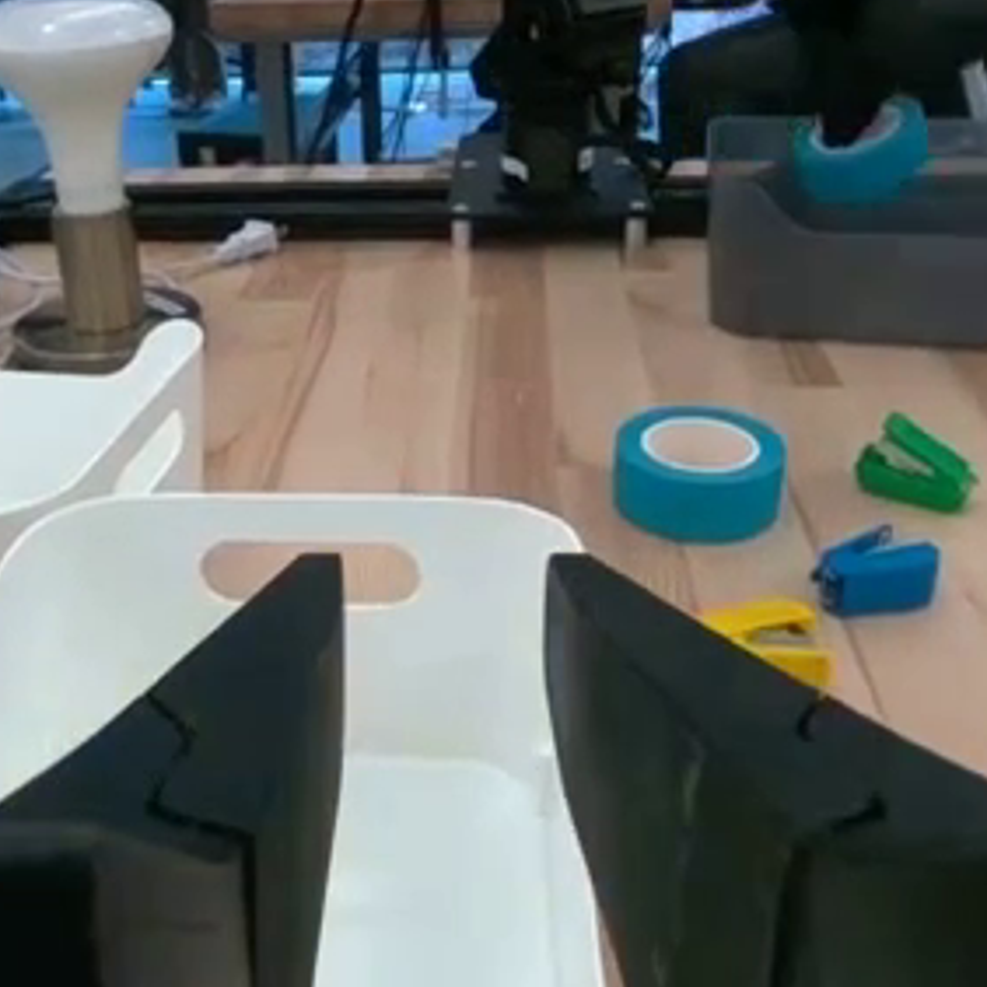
**Of two statements, 'the roll @ [701, 449] is left of the centre' and 'the roll @ [701, 449] is right of the centre', which is false, the first or the second?**
The first

**The roll @ [701, 449] never gets reached by a sideways scan starting at the image centre if the scan goes which way, left or right?**
Left

